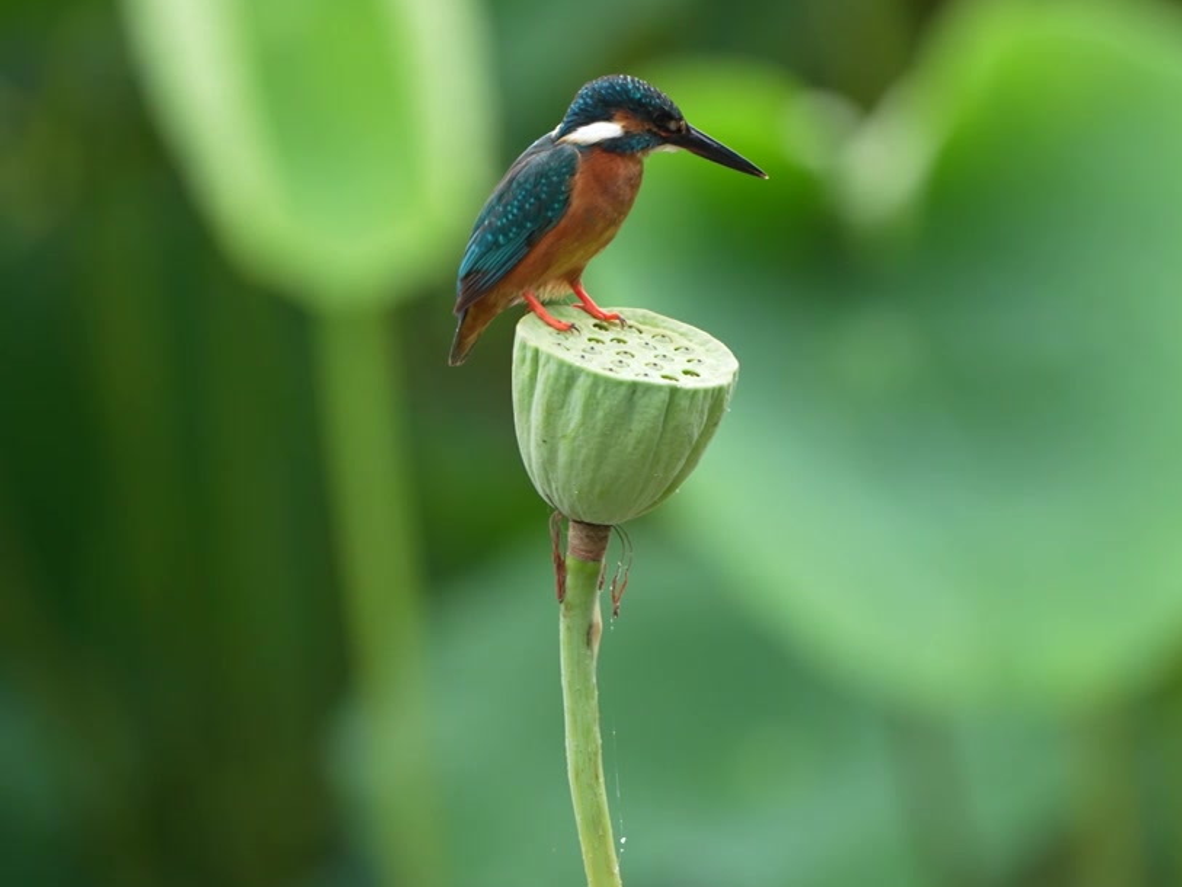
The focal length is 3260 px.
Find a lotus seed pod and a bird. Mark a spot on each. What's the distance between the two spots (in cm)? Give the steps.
Lotus seed pod: pixel (617, 410), depth ≈ 111.0 cm
Bird: pixel (570, 201), depth ≈ 121.5 cm
Offset across the image ≈ 8.4 cm
Depth offset = 121.5 - 111.0 = 10.5 cm
Straight-line distance = √(offset across the image² + depth offset²) = √(8.4² + 10.5²) = 13.4 cm
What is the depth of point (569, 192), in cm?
121.3
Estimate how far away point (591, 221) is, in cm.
121.2
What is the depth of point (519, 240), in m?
1.244
